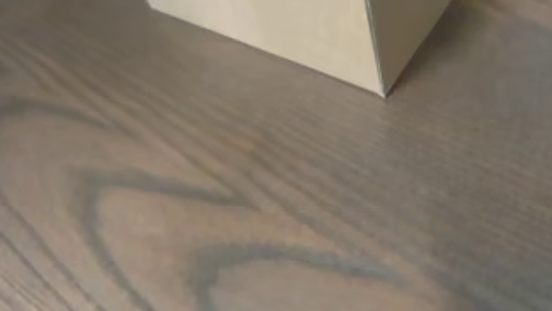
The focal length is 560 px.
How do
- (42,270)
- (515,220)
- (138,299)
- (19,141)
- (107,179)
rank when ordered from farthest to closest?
(19,141) > (107,179) > (42,270) > (138,299) > (515,220)

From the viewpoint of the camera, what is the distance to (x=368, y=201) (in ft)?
0.94

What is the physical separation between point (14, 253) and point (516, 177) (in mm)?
275

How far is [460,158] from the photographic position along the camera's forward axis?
28.4cm

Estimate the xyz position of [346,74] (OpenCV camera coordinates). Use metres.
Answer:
(0.041, -0.046, 0.319)

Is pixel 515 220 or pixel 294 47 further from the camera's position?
pixel 294 47

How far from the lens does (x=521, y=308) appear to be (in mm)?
235

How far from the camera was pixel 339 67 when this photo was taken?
0.32 meters

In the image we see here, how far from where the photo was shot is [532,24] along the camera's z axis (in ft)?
1.05

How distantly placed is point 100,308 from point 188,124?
4.52 inches

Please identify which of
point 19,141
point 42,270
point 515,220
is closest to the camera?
point 515,220

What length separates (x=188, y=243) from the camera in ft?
0.99

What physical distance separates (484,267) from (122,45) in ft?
0.92

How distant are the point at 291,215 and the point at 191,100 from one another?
10.7 cm

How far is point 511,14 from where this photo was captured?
12.87 inches

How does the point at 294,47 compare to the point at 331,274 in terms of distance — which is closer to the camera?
the point at 331,274

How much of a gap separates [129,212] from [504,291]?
0.20m

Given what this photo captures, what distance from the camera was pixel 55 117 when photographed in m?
0.38

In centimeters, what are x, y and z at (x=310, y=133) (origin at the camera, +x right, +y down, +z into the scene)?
(2.1, -1.2, 31.9)

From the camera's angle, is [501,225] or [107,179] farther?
[107,179]

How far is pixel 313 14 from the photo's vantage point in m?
0.29

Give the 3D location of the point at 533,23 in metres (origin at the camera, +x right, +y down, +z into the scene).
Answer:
(0.155, -0.080, 0.319)

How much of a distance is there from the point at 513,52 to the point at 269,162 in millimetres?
155
